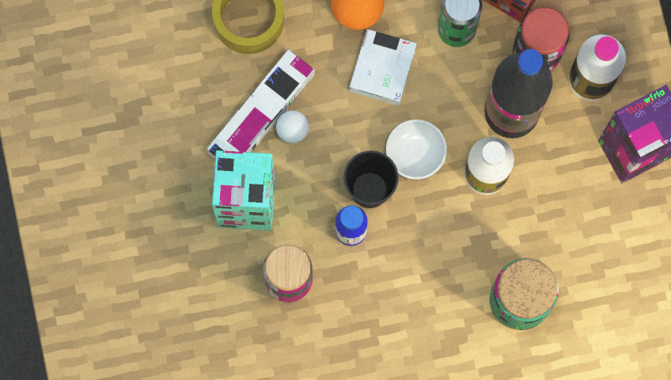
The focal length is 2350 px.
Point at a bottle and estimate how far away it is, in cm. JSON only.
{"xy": [518, 94], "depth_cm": 300.1}
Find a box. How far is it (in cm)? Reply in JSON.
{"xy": [244, 190], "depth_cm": 300.8}
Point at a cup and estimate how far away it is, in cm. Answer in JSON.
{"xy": [370, 178], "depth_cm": 319.6}
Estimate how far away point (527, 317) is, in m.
3.053
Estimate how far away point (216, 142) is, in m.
3.169
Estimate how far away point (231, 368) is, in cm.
315.3
